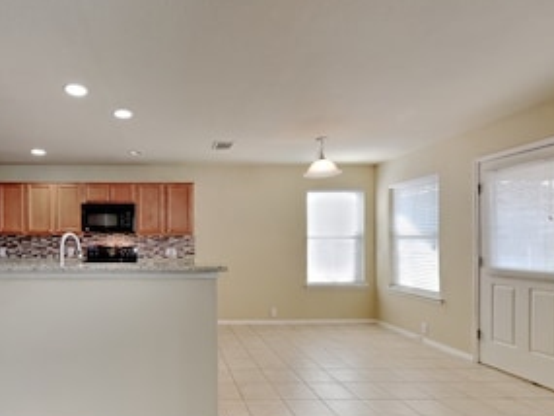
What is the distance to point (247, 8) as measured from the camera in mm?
2319

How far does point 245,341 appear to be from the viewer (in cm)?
576

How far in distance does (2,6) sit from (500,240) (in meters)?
4.51

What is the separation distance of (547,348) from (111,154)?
487 centimetres

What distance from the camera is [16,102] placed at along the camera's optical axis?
3428mm

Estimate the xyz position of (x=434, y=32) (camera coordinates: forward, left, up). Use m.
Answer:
(2.80, -0.75, 0.90)

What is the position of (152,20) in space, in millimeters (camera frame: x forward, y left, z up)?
(2333, 652, 928)

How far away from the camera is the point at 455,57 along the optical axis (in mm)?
3206

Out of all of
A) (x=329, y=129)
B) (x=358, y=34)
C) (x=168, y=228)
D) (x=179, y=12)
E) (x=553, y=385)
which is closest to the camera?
(x=179, y=12)

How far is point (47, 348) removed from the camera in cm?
255

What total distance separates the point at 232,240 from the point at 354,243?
1.88 m

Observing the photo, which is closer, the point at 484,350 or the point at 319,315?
the point at 484,350

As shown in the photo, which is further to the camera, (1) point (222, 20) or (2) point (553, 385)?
(2) point (553, 385)

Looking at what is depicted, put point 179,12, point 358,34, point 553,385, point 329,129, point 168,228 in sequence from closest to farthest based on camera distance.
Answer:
point 179,12
point 358,34
point 553,385
point 329,129
point 168,228

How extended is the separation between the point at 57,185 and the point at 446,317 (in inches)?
205

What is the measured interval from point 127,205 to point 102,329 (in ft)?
12.5

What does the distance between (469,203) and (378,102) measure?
1.89 m

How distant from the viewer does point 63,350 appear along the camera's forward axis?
8.45 feet

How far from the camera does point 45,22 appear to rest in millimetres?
2228

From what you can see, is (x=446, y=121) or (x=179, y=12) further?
(x=446, y=121)

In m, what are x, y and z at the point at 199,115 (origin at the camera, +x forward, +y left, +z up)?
(4.14, 0.74, 0.80)

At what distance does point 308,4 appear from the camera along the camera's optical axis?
2.34 metres

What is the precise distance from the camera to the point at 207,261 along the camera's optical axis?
266 inches
